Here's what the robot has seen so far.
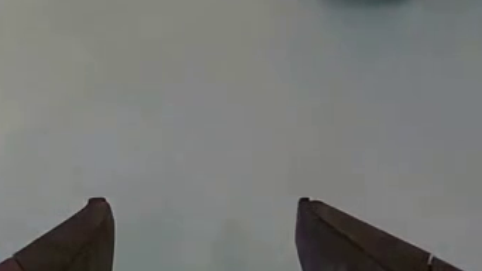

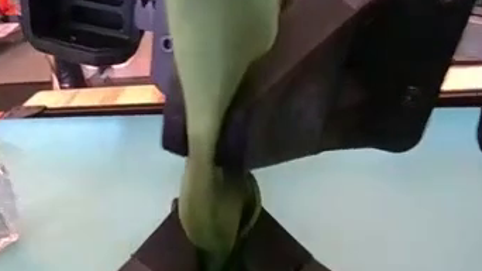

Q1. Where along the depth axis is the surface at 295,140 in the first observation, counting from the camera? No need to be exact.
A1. 19 cm

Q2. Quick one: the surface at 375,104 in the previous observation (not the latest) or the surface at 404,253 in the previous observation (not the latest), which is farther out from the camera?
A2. the surface at 375,104 in the previous observation (not the latest)

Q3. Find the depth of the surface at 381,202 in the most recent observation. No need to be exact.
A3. 47 cm

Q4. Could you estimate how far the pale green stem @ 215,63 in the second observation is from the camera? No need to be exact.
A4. 7 cm

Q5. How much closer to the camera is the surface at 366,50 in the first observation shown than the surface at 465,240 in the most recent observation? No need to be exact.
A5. 22 cm

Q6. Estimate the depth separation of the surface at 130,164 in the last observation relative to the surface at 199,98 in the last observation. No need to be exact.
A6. 49 cm

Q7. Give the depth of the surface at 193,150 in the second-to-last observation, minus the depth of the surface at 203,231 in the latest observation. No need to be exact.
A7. 10 cm

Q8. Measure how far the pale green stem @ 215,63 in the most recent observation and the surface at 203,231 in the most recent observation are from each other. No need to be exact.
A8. 3 cm

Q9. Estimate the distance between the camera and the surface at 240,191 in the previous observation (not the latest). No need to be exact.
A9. 18 cm

